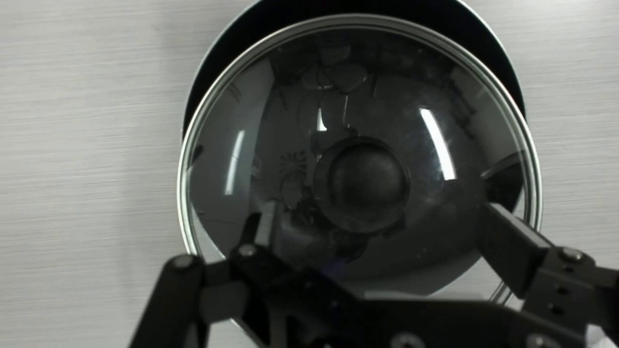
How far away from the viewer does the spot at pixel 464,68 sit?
approx. 0.242 metres
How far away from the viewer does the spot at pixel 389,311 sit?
approx. 0.090 metres
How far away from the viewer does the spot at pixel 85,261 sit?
approx. 0.373 metres
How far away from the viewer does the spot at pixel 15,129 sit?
approx. 0.348 metres
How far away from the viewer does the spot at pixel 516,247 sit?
approx. 0.129 metres
